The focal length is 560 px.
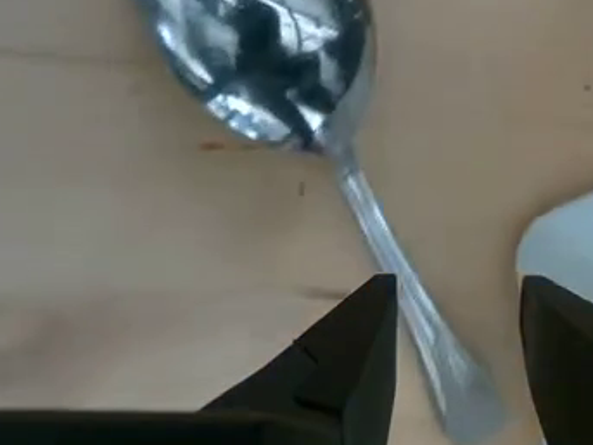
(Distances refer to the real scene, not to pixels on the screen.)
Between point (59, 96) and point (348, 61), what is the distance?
2.24 inches

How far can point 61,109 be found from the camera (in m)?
0.12

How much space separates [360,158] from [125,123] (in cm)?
5.2

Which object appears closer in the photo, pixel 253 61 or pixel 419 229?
pixel 253 61

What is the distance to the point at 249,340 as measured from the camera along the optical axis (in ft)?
0.49

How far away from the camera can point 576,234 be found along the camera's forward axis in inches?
5.12

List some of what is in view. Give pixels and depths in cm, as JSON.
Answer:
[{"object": "thin handle", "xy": [414, 296], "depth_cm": 15.3}, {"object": "rounded bowl", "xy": [249, 4], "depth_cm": 10.9}]

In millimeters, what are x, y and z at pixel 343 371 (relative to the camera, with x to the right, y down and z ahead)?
(6, 18, 67)

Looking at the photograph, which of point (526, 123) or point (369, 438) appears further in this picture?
point (526, 123)

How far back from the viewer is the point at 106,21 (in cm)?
11.2

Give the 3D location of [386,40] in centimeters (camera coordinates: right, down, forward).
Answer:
(2.0, -4.1, 12.3)

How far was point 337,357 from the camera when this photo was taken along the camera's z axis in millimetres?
70

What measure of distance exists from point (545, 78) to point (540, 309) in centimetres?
7.6

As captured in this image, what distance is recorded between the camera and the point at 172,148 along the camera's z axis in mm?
125

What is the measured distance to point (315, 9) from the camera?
111mm

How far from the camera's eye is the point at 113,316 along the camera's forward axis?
14.0cm

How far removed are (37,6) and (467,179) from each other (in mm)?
102

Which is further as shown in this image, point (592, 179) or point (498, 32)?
point (592, 179)
